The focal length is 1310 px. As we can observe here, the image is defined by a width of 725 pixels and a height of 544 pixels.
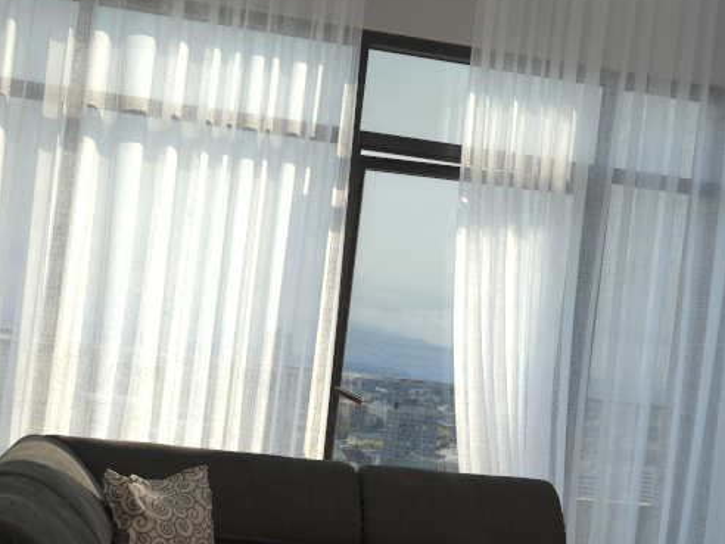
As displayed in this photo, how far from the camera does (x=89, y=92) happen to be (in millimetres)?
5517

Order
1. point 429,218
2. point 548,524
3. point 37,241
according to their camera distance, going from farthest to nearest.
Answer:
point 429,218 > point 37,241 > point 548,524

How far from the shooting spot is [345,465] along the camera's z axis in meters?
4.03

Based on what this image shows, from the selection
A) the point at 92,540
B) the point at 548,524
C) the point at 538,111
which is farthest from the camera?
the point at 538,111

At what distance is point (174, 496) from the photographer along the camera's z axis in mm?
3635

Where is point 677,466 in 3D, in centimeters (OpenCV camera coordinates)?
(144, 89, 587)

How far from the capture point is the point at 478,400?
17.9 ft

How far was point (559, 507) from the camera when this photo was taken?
159 inches

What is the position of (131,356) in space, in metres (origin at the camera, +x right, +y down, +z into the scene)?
(-0.94, 0.35, 5.40)

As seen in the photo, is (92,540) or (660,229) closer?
(92,540)

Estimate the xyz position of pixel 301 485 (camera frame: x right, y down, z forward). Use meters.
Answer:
(-0.18, 0.64, 3.90)

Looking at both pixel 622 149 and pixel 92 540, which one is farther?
pixel 622 149

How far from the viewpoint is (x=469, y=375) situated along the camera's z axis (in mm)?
5515

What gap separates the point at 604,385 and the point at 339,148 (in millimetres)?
1561

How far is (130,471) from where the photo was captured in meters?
3.83

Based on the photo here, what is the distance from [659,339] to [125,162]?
2471 millimetres

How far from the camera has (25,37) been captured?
17.5 ft

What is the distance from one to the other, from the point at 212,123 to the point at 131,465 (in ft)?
6.67

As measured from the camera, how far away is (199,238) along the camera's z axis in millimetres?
5469

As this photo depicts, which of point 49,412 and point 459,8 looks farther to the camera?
point 459,8

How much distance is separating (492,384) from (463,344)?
0.71 ft

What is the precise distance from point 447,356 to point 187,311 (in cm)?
124

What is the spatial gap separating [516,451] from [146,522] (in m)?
2.35
